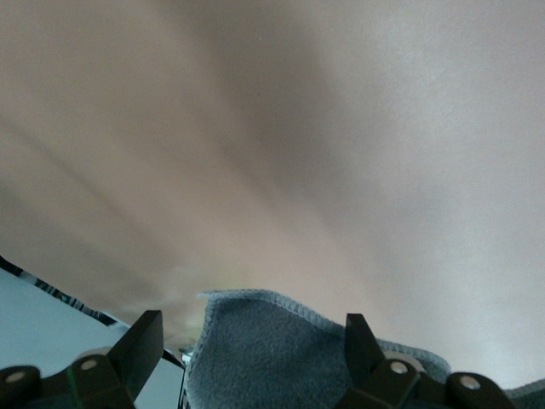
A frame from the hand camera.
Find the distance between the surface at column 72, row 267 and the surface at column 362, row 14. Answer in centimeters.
68.4
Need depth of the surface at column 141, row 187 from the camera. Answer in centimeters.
48.7
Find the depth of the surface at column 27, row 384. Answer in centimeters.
9.9
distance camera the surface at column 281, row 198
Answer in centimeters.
48.1
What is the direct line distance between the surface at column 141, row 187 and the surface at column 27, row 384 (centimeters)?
41.6
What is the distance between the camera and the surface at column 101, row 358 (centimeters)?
11.3
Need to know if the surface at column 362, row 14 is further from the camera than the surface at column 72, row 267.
No
